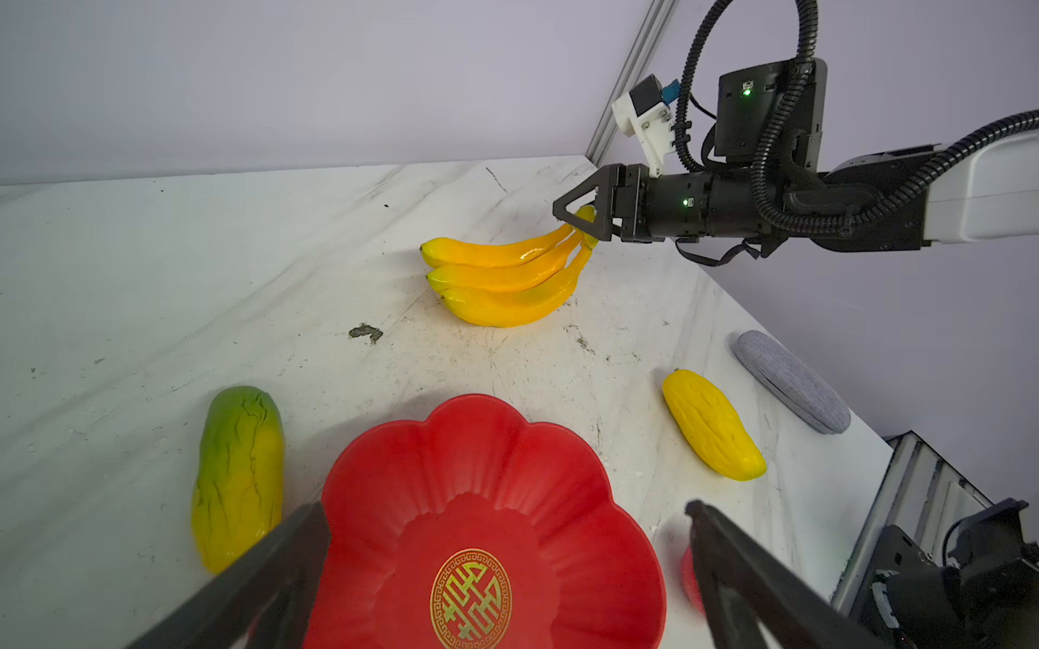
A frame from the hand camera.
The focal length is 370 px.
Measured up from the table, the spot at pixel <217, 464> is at 4.4 cm.
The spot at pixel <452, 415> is 4.6 cm above the table.
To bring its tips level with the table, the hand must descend 21.8 cm.
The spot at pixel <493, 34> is 16.8 cm above the table.
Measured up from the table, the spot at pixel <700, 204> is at 19.4 cm.
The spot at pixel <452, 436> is 3.5 cm above the table.
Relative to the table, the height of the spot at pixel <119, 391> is 0.0 cm.
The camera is 31.8 cm above the table.
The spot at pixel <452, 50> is 14.2 cm above the table.
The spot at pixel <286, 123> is 4.2 cm above the table.
